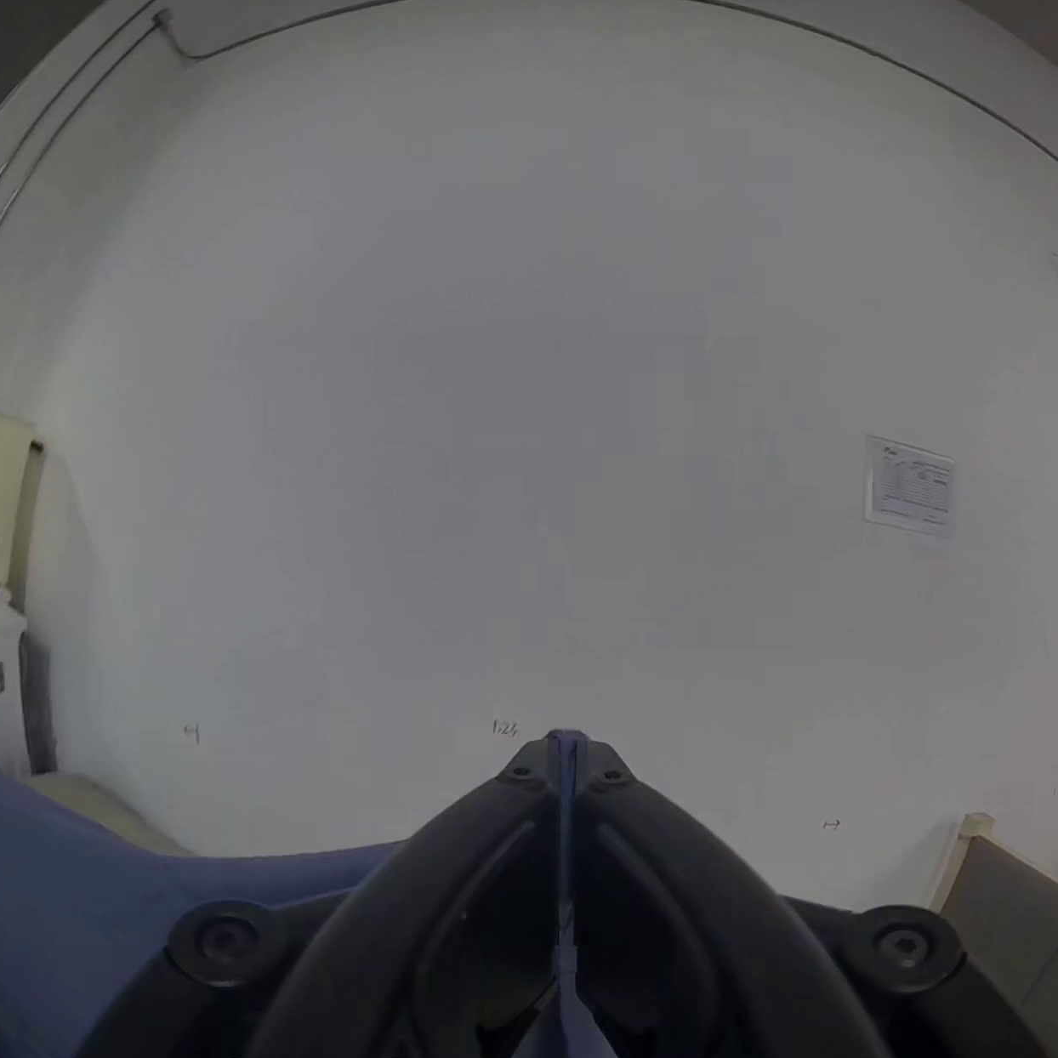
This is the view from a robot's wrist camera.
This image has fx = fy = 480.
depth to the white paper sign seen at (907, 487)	29.3 inches
